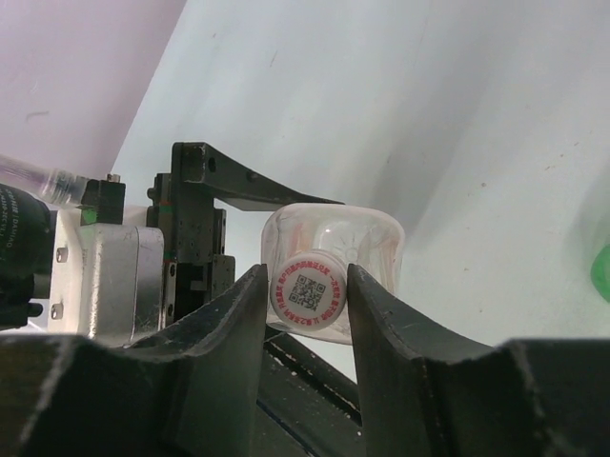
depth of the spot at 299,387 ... 43.0 cm
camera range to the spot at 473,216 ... 37.2 cm
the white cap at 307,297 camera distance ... 13.7 cm
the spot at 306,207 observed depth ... 20.0 cm
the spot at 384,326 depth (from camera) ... 8.6 cm
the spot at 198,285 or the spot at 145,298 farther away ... The spot at 198,285
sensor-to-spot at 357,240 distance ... 19.6 cm
